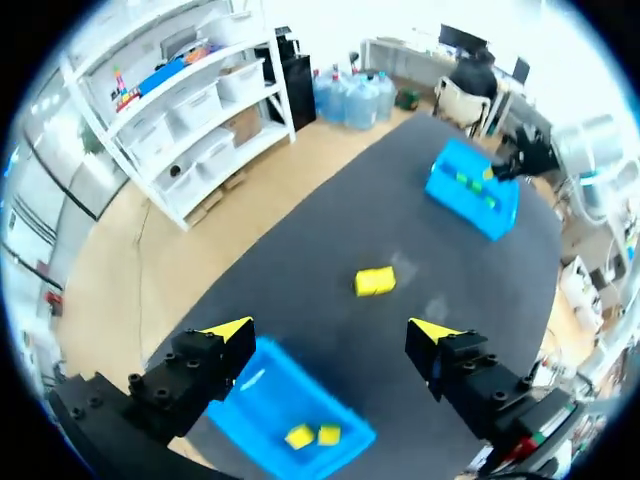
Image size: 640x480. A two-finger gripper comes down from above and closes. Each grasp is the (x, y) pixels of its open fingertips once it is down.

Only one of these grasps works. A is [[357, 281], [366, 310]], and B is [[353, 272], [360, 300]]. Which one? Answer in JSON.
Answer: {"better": "B", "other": "finger_hits_object"}

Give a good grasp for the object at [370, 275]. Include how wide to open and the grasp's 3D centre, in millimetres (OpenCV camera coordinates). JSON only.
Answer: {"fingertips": [[370, 267], [376, 299]], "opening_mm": 58, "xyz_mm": [77, 68, 362]}

